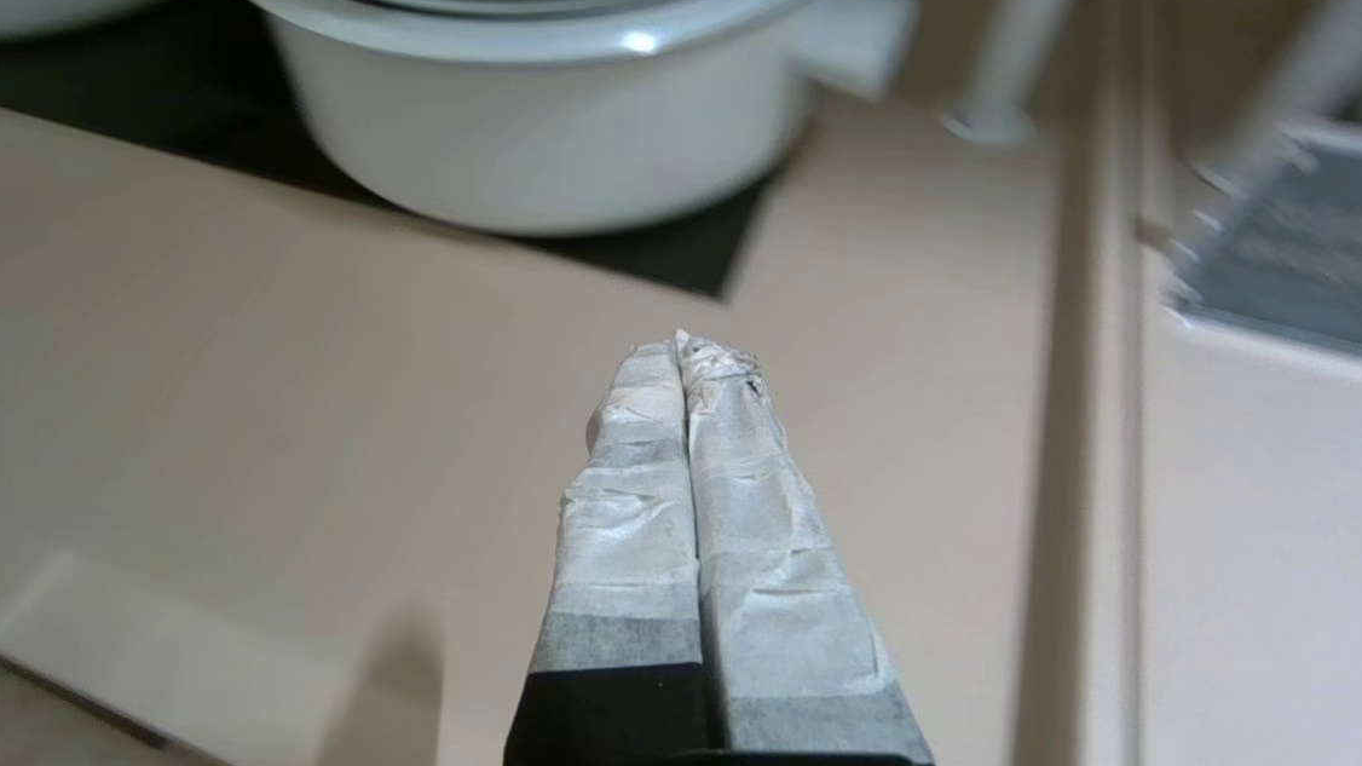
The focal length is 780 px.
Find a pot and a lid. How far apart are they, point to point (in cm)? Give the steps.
Pot: at (563, 113), depth: about 35.8 cm
Lid: at (622, 19), depth: about 33.5 cm
Gap in the image plane: about 4.2 cm
Depth gap = 35.8 - 33.5 = 2.3 cm
Distance = sqrt(gap in the image plane^2 + depth gap^2) = sqrt(4.2^2 + 2.3^2) = 4.8 cm
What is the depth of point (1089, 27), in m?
0.54
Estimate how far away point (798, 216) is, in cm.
43.8
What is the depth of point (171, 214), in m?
0.44
